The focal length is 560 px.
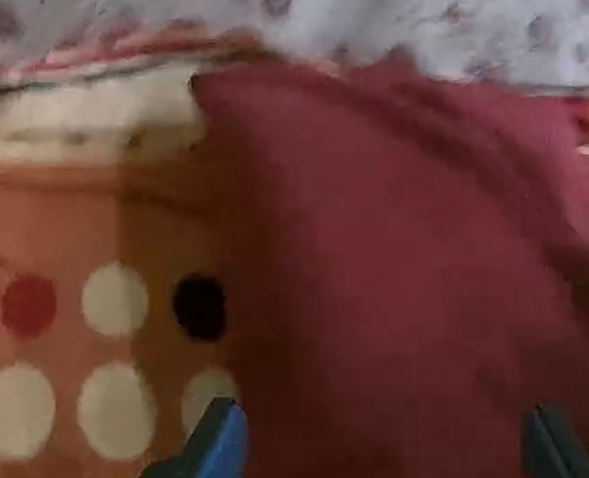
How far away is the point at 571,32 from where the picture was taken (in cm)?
37.2

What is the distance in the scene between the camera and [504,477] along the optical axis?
132 millimetres

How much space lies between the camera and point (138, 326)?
21.6 centimetres

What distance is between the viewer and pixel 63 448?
17.3 cm

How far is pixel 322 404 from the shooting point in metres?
0.151

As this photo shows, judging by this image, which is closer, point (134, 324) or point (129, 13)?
point (134, 324)

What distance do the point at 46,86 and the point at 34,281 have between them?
0.132 metres

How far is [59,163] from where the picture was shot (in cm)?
28.5

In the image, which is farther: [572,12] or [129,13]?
[572,12]

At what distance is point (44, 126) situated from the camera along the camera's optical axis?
0.966 ft

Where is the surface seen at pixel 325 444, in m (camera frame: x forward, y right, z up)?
(0.144, 0.007, -0.055)

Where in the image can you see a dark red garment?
(416,321)

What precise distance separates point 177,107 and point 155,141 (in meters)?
0.024

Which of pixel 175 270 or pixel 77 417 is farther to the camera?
pixel 175 270

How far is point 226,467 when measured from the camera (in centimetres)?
10.5

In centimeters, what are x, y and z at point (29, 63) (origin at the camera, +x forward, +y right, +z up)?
(29.8, -16.1, 10.6)

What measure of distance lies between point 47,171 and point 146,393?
0.145 m

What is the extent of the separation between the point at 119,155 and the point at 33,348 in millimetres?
133
